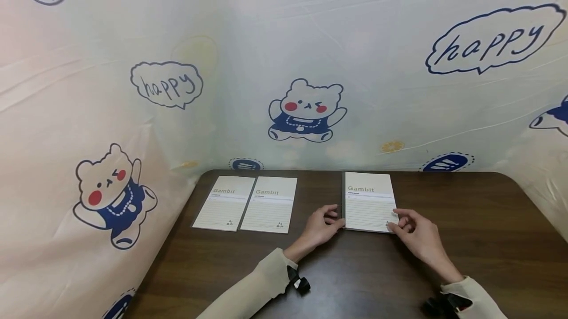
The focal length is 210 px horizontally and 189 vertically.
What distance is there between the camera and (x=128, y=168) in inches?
18.07

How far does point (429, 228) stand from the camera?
449mm

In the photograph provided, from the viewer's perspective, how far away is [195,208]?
26.02 inches

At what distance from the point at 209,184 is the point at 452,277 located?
0.700 meters

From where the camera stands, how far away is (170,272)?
52.0cm

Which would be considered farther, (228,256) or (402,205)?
(402,205)

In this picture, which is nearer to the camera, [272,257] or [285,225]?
[272,257]

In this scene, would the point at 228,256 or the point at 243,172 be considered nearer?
the point at 228,256

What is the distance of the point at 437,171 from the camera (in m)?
0.682

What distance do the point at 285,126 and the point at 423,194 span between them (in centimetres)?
47.8

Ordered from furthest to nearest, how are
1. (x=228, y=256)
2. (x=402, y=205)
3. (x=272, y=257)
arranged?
(x=402, y=205)
(x=228, y=256)
(x=272, y=257)

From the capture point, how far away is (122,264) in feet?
1.394

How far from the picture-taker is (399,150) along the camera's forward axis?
600mm

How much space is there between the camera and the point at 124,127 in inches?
18.23

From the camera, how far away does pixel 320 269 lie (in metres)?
0.501

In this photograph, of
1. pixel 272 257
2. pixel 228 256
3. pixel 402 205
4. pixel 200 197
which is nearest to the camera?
pixel 272 257

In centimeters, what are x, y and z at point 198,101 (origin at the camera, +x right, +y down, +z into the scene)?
(-22.1, -15.3, 49.6)

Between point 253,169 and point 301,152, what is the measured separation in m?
0.216

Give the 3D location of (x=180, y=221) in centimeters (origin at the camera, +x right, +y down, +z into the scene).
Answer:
(-33.7, 21.1, 63.0)

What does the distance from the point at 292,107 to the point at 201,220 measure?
45.1 centimetres

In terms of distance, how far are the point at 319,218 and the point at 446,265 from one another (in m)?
0.262

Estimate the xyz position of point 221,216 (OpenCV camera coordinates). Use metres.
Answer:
(-0.210, 0.191, 0.623)

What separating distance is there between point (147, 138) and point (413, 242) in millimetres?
679
